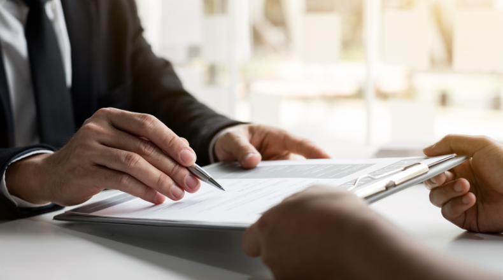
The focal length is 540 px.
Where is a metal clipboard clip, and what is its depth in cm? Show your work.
Location: (389, 180)
Endpoints: (348, 190), (428, 166)
Apparent size = sqrt((428 - 348)^2 + (190 - 166)^2) = 84 px
Physical size: about 6.4 cm
Depth = focal length * physical size / apparent size = 540 * 6.4 / 84 = 41.1 cm
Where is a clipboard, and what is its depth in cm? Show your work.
Location: (359, 189)
Endpoints: (53, 218), (467, 158)
Apparent size = sqrt((467 - 53)^2 + (218 - 158)^2) = 418 px
Physical size: about 32.3 cm
Depth = focal length * physical size / apparent size = 540 * 32.3 / 418 = 41.7 cm
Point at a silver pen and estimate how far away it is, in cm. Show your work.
Location: (204, 175)
Endpoints: (189, 166), (225, 189)
Apparent size = sqrt((225 - 189)^2 + (189 - 166)^2) = 43 px
Physical size: about 3.9 cm
Depth = focal length * physical size / apparent size = 540 * 3.9 / 43 = 49.0 cm
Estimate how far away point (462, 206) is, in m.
0.472
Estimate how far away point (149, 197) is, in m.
0.497
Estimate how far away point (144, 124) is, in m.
0.498
